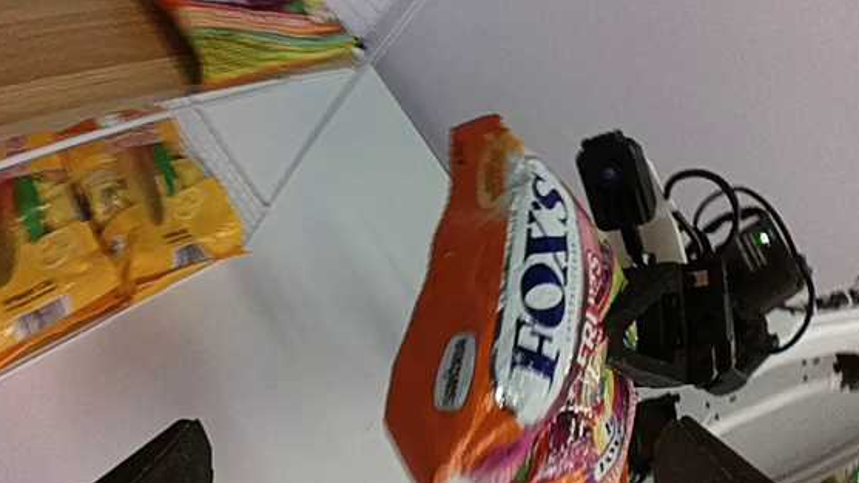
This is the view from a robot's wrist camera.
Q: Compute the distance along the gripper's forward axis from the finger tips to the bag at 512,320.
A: Roughly 58 millimeters.
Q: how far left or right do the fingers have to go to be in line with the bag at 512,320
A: Right 23 millimeters.
